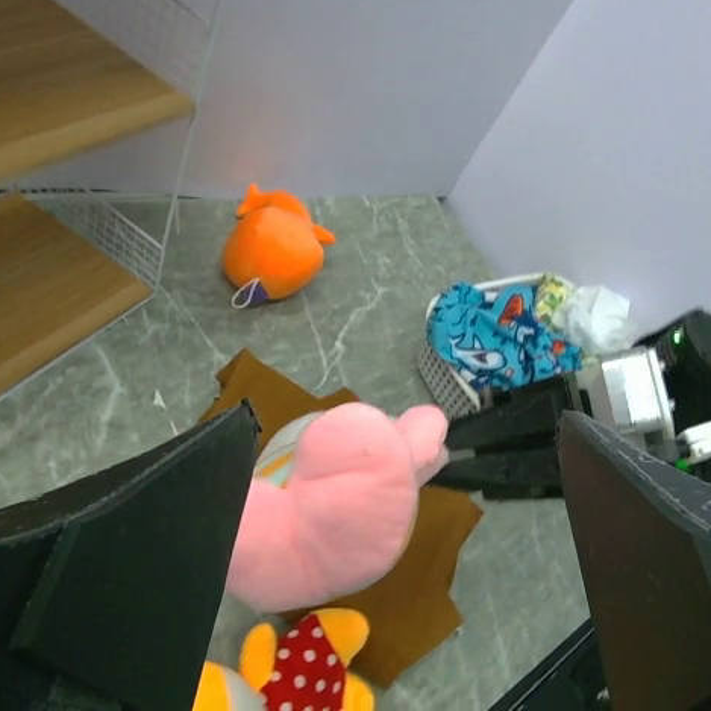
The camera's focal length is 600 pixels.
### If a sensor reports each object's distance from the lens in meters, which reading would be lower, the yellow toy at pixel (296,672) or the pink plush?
The pink plush

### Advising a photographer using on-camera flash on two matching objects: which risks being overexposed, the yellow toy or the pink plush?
The pink plush

